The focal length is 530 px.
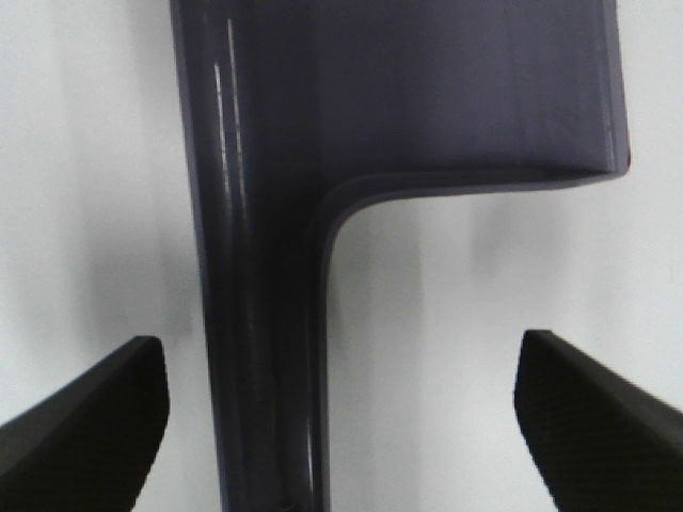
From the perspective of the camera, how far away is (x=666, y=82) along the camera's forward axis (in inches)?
6.82

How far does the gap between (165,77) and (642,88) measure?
0.488ft

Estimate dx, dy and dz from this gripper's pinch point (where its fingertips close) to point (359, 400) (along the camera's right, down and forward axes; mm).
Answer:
(7, 27, 63)

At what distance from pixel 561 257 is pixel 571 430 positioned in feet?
0.315

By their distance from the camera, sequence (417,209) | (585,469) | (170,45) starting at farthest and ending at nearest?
(417,209), (170,45), (585,469)

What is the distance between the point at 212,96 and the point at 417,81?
5.9cm

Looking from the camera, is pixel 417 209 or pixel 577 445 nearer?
pixel 577 445

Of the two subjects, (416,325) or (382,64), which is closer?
(382,64)

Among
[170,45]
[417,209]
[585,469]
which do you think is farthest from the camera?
[417,209]

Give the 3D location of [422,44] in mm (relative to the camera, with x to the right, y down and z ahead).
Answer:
(24, -54, 152)

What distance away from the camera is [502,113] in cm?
16.1

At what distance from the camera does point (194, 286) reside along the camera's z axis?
0.529ft

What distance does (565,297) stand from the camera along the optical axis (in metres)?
0.186

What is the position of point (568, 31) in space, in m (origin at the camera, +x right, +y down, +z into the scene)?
(0.068, -0.060, 0.158)

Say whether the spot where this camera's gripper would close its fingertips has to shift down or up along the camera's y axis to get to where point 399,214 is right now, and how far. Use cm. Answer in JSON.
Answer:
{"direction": "up", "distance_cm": 3.7}

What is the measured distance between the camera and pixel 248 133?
147 mm

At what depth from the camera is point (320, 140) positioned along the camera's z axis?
152mm

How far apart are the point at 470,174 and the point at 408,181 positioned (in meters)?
0.020

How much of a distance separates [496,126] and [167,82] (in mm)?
98

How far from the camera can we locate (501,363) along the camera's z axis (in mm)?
189

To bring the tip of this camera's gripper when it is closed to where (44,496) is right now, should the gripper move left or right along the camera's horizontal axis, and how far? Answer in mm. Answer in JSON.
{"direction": "left", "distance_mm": 40}

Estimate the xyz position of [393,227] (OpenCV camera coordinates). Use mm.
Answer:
(17, -2, 170)

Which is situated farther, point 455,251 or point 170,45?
point 455,251

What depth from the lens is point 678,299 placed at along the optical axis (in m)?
0.194

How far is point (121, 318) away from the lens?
161 millimetres

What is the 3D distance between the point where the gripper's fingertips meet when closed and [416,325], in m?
0.065

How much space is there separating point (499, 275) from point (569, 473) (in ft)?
0.287
